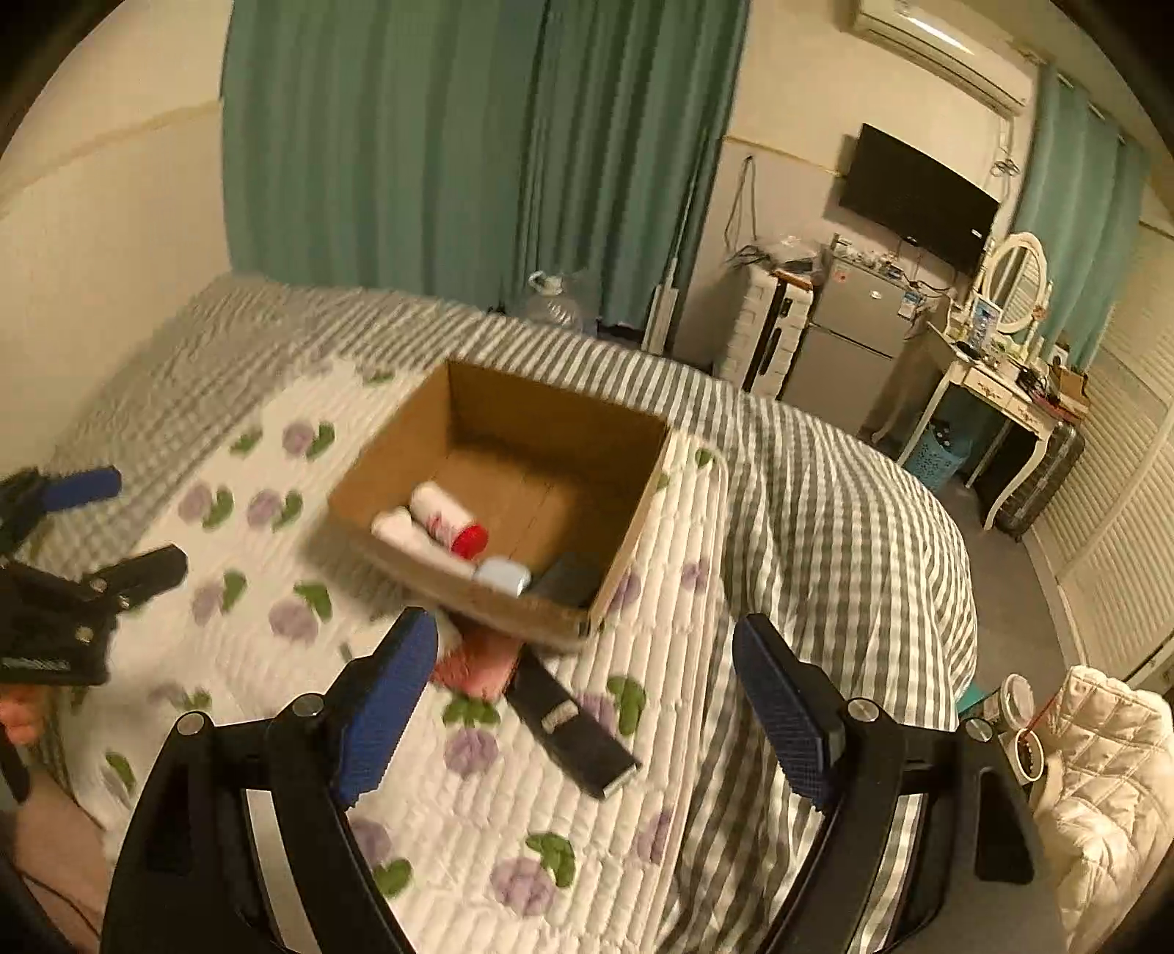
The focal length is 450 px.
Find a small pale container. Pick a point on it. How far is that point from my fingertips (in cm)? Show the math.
Where the fingertips would meet: pixel (589, 616), depth ≈ 12.9 cm
Small pale container: pixel (503, 574), depth ≈ 35.5 cm
Forward = object depth − fingertip depth = 35.5 − 12.9 = 22.6 cm
Right of the fingertips ≈ -6.7 cm
Down from the fingertips ≈ 3.0 cm
Total distance = √(forward² + right² + down²) = √(22.6² + (-6.7)² + 3.0²) = 23.8 cm
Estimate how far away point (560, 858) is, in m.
0.234
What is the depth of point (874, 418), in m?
1.859
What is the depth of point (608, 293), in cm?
213.7
